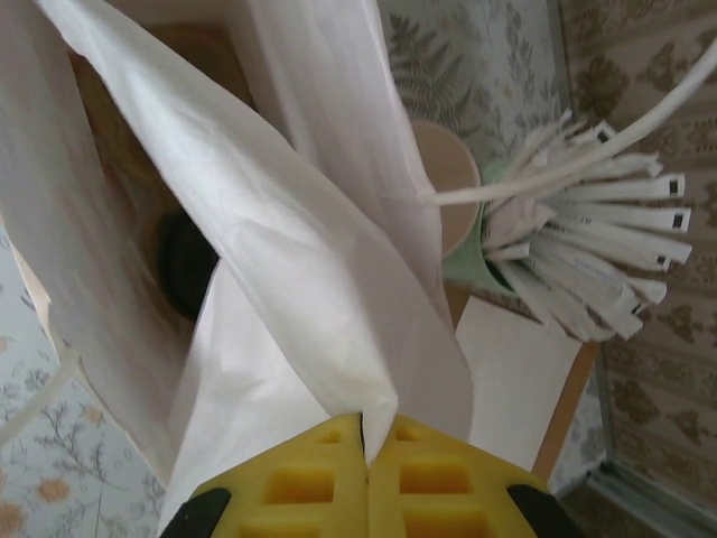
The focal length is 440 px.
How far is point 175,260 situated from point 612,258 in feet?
1.041

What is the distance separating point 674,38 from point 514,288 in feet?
1.087

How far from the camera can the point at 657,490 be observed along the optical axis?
0.614 m

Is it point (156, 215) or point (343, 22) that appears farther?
point (156, 215)

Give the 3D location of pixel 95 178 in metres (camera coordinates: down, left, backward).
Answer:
(-0.057, 0.167, -0.273)

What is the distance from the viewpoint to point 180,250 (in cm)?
31.8

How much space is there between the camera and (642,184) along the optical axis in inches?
11.62

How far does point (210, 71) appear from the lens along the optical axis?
1.083ft

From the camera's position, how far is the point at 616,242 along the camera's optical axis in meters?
0.312

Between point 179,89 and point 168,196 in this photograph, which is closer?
point 179,89

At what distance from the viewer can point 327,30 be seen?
0.168 m

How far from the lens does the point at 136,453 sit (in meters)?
0.376

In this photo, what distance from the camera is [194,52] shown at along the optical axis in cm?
32.4

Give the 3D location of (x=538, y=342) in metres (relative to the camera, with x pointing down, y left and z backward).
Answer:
(0.084, -0.202, -0.499)

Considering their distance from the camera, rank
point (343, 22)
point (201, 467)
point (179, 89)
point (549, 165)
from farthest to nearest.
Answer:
point (549, 165) > point (343, 22) > point (201, 467) > point (179, 89)

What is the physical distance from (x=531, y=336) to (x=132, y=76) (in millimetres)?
481

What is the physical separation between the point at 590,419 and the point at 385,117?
618 millimetres

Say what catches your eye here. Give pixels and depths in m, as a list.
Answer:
- takeout coffee [185,263]: 0.320 m
- paper bag [280,247]: 0.099 m
